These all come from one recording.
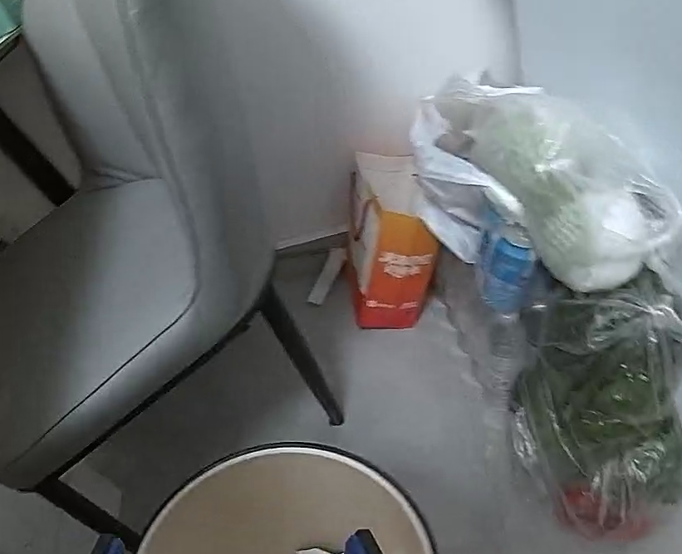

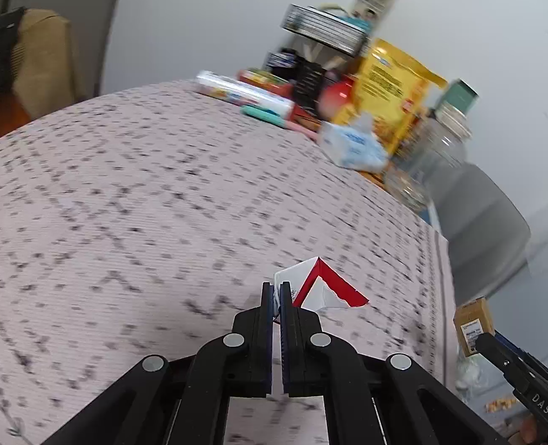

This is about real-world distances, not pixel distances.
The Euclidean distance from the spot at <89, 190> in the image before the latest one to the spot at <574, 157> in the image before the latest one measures 69.0 centimetres.
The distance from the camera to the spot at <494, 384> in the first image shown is 79.5 centimetres.
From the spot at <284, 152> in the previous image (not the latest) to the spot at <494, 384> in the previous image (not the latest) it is 54.1 centimetres.
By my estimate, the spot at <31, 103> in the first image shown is 69.0 centimetres from the camera.
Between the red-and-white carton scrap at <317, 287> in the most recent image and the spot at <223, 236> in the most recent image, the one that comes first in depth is the red-and-white carton scrap at <317, 287> in the most recent image.
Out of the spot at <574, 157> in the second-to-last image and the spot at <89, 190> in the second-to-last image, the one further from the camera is the spot at <89, 190> in the second-to-last image.
